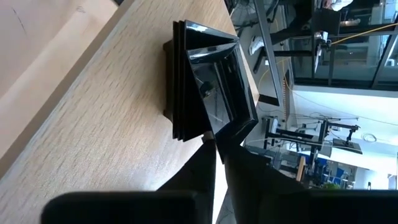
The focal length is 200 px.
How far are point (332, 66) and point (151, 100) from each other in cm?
450.8

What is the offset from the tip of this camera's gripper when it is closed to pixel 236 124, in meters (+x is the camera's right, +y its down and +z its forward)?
(0.013, -0.010, 0.033)

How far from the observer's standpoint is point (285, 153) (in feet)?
10.235

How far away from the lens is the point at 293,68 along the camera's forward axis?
443.6cm

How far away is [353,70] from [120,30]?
446.3cm

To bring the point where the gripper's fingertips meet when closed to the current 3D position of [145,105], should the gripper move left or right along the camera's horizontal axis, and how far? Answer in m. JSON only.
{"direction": "left", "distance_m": 0.041}

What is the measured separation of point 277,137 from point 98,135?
364.0 centimetres

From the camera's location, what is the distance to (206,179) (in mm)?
63

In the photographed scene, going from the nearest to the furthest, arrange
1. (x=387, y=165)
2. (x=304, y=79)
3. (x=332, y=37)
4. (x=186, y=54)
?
1. (x=186, y=54)
2. (x=332, y=37)
3. (x=387, y=165)
4. (x=304, y=79)

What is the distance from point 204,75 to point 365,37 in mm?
4034

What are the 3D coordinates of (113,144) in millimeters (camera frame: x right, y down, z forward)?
(-42, 16, 95)

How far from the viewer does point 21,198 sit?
2.69 inches

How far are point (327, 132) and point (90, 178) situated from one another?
3.962 meters

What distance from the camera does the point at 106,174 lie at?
0.308 ft

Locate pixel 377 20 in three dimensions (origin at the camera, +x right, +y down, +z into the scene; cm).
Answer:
(236.1, -122.9, 269.7)

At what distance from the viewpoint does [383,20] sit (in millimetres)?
2674

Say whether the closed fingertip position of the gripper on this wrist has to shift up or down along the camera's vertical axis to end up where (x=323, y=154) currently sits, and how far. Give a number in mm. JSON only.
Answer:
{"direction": "down", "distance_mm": 675}

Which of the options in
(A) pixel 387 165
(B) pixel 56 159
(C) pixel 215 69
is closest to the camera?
(B) pixel 56 159

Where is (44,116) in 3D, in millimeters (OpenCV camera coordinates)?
(-58, 2, 72)

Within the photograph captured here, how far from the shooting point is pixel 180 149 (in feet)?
0.456

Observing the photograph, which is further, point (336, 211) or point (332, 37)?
point (332, 37)

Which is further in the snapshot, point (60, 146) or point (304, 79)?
point (304, 79)

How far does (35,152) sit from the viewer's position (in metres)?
0.070

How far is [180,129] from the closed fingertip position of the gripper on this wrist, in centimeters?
2.5

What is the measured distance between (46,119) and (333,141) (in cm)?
394.0

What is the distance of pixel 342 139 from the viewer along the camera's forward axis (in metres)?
3.442

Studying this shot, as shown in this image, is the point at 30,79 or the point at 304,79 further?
the point at 304,79
